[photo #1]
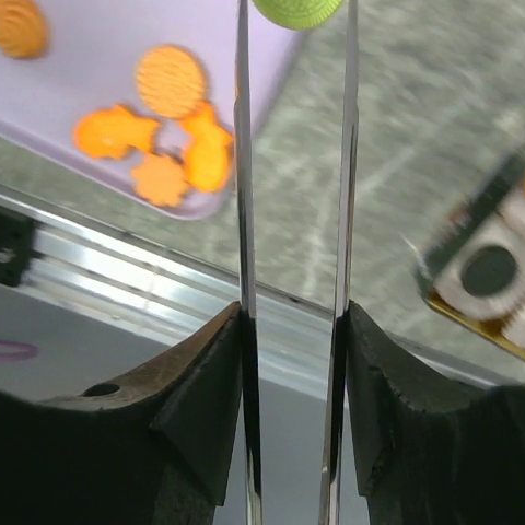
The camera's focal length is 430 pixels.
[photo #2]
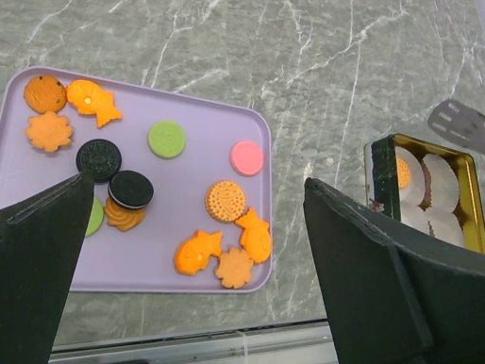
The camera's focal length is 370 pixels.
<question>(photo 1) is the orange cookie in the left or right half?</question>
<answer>left</answer>
